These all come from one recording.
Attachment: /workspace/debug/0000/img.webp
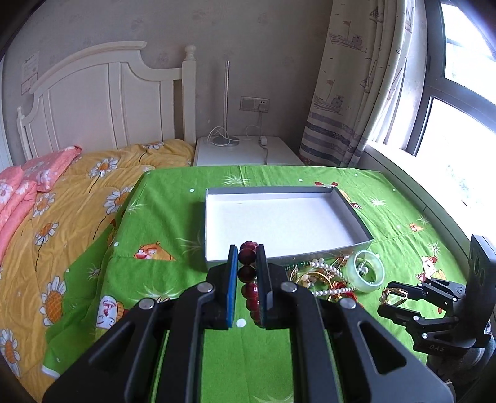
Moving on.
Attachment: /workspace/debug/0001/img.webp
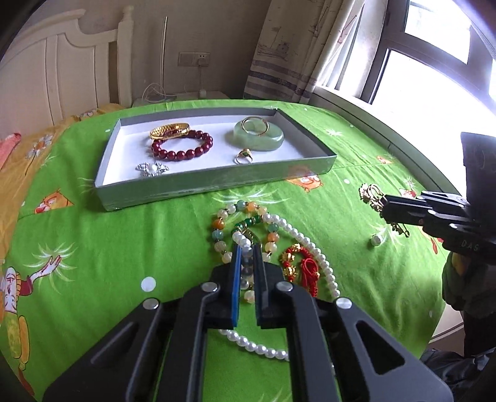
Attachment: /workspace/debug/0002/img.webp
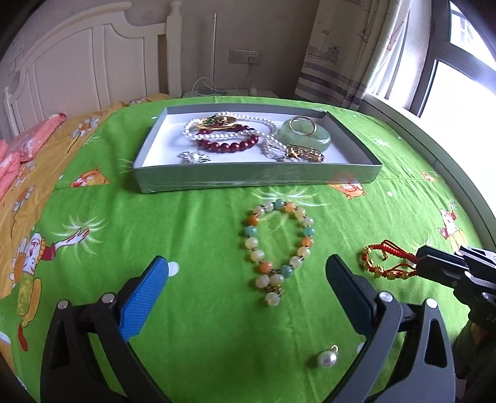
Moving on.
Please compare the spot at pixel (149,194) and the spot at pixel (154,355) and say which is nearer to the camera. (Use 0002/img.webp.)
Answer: The spot at pixel (154,355)
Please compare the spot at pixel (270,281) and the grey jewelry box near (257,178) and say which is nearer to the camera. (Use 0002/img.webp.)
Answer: The spot at pixel (270,281)
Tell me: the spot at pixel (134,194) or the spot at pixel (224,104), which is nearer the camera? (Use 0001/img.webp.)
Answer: The spot at pixel (134,194)
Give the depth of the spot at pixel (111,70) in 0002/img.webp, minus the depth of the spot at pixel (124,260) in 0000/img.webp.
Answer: 0.389 meters
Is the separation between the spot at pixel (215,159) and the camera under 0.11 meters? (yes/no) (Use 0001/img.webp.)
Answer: No
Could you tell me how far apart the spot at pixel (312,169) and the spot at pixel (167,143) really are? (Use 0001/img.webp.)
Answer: 0.201 meters
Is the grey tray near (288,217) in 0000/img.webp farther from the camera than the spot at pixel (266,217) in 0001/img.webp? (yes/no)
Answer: Yes
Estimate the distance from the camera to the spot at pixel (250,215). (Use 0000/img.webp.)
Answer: 0.359 meters
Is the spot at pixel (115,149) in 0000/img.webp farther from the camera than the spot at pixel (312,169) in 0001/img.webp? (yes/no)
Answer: Yes
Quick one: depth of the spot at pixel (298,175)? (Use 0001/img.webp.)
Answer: 0.233 meters
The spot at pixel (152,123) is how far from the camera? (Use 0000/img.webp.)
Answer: 0.938 meters
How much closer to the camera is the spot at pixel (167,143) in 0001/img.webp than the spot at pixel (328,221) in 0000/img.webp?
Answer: 0.119 meters
